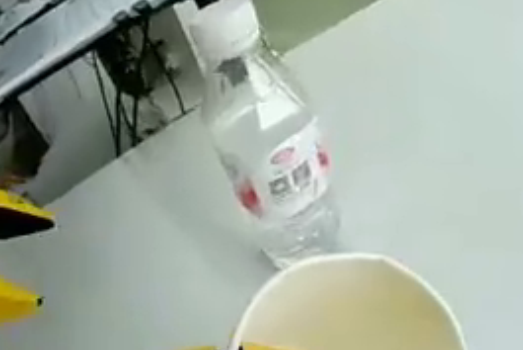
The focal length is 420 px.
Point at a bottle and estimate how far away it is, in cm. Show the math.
Pixel: (265, 131)
Endpoints: (217, 152), (311, 111)
Size in pixels = √((311 - 217)² + (152 - 111)²) = 103 px
Real size ≈ 5.2 cm
Distance from the camera = focal length × real size / size in pixels = 420 × 5.2 / 103 = 21.2 cm
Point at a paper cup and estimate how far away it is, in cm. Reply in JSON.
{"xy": [358, 311], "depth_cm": 11.1}
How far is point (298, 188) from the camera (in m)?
0.217
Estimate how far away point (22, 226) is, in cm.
22.4
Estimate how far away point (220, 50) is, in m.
0.185
